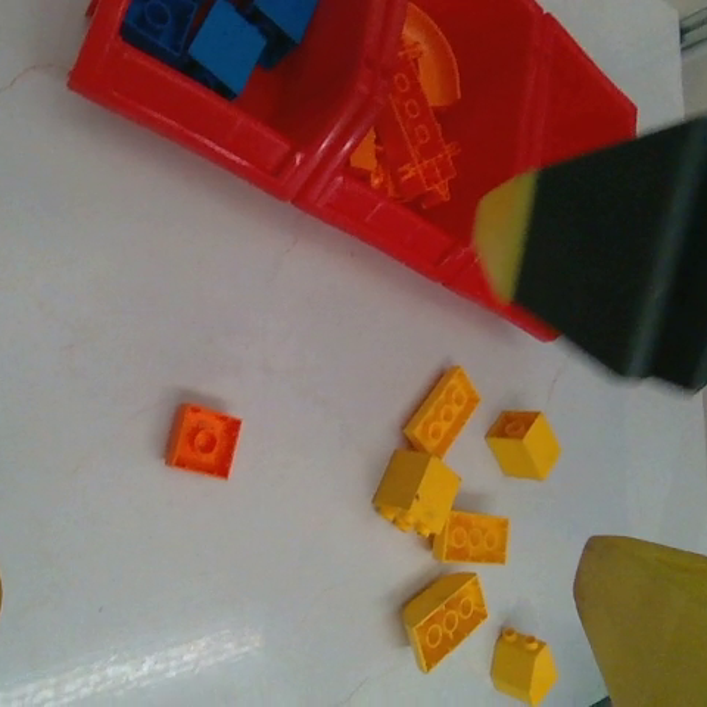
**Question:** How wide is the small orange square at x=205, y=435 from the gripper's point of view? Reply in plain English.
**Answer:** Around 3cm across.

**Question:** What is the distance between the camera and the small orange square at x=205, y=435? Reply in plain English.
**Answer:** The camera is 29cm from the small orange square at x=205, y=435.

